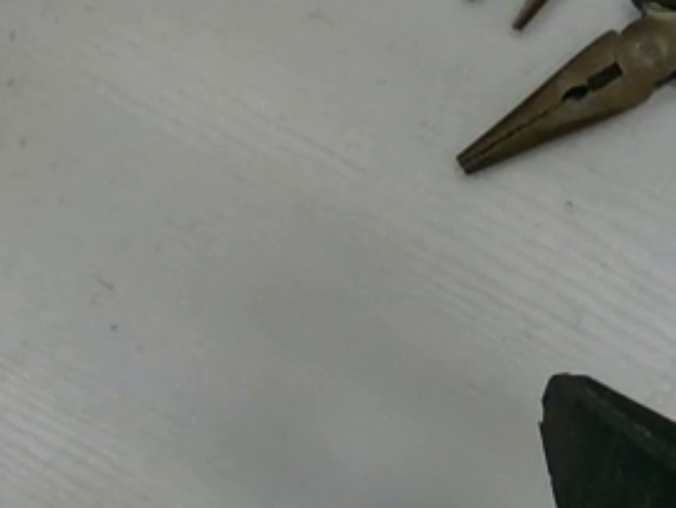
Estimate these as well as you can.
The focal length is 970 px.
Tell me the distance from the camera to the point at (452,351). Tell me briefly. Approximately 277 mm.
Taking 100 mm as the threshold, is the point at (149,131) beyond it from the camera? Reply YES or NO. YES.
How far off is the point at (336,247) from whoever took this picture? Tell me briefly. Estimated at 285 mm.
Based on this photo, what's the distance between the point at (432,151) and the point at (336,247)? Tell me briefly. Roughly 40 mm in a straight line.
